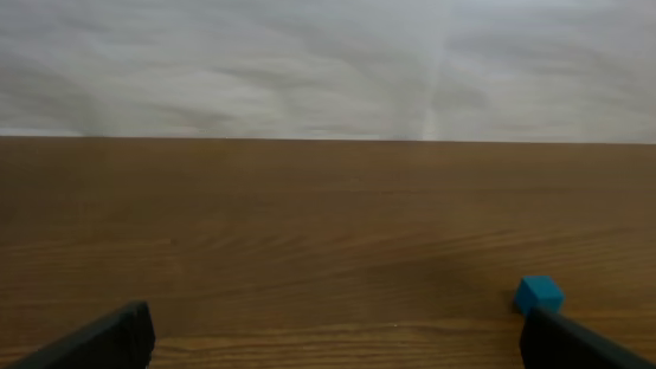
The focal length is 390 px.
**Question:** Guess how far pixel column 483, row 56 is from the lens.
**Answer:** Somewhere near 23.9 inches.

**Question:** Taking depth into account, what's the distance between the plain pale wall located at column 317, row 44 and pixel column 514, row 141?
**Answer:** Around 15.6 inches, point to point.

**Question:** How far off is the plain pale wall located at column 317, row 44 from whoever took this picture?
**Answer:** Looks like 22.6 inches.

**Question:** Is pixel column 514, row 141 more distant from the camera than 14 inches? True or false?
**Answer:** True

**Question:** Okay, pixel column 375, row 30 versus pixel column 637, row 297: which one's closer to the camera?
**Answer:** The closer one is pixel column 637, row 297.

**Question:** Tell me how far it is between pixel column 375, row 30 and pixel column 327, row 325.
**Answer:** About 17.3 inches, straight-line.

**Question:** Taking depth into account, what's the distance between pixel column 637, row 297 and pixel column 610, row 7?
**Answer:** They're about 18.6 inches apart.

